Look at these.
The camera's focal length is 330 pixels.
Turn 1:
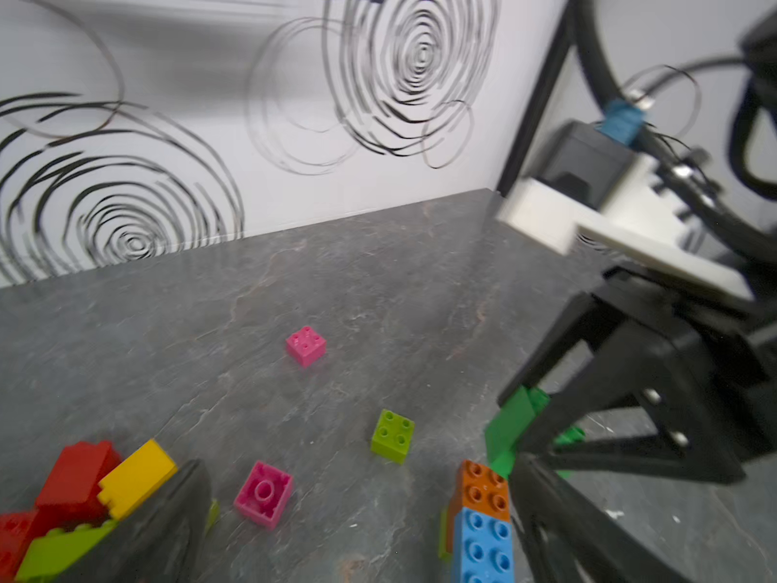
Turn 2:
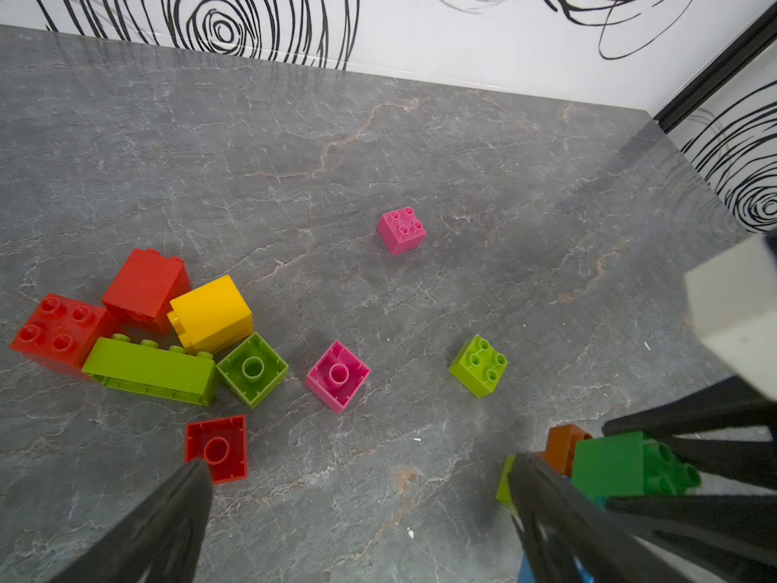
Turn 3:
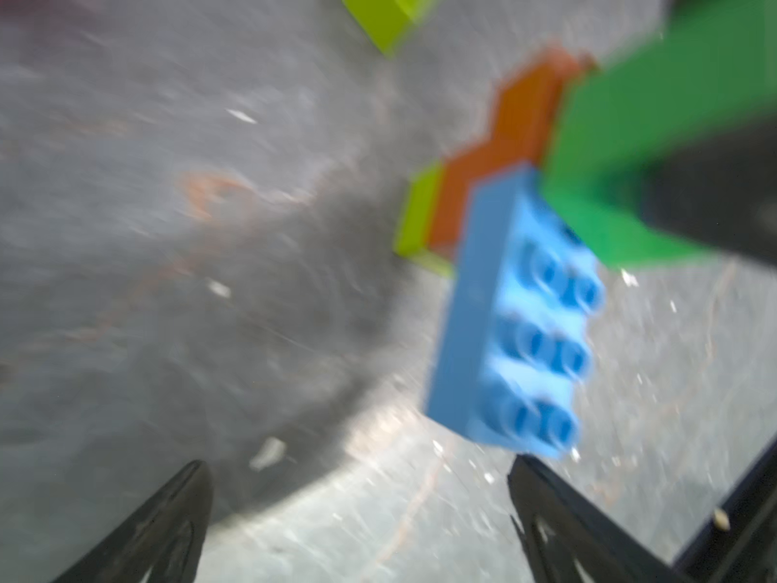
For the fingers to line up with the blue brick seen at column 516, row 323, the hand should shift 37 mm to the right.
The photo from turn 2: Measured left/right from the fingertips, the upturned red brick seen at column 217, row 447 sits 79 mm to the left.
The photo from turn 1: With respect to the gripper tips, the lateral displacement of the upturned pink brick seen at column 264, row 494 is 72 mm to the left.
